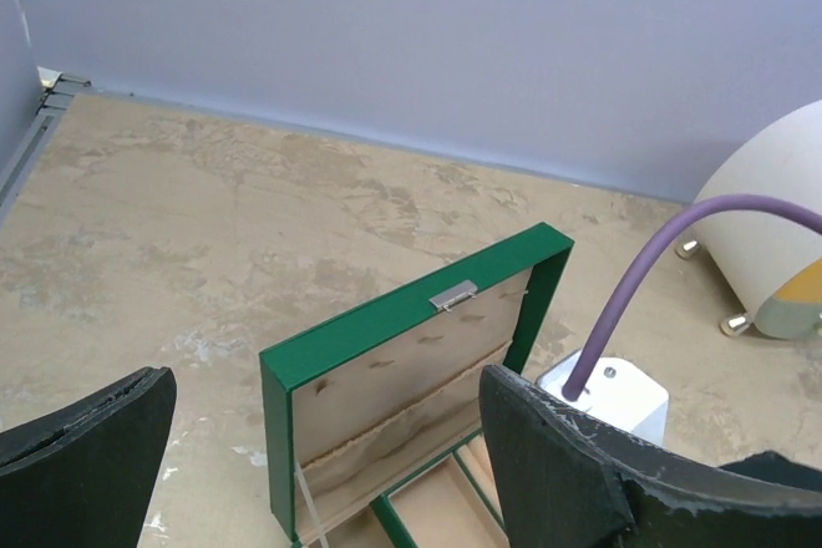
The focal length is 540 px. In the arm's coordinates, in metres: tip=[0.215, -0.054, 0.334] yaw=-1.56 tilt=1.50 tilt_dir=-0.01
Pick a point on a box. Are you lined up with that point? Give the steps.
Box: pixel (379, 468)
Going straight down, the gripper lands: below the image
Offset right in the image ≈ 0.084 m
Offset up in the image ≈ 0.072 m
Image right, in the arm's axes = (cos(yaw), sin(yaw)) = (cos(-1.56), sin(-1.56)) = (0.011, -1.000)
Image up, in the arm's axes = (-sin(yaw), cos(yaw)) = (1.000, 0.011)
Move = offset right × image right + offset up × image up = 0.084 × (0.011, -1.000) + 0.072 × (1.000, 0.011) = (0.073, -0.083) m
Goal = tip + move = (0.215, -0.054) + (0.073, -0.083) = (0.288, -0.137) m
Distance to move = √(0.073² + (-0.083)²) = 0.111 m
Lined up (within 0.02 m)? 0.111 ≥ 0.02, so no
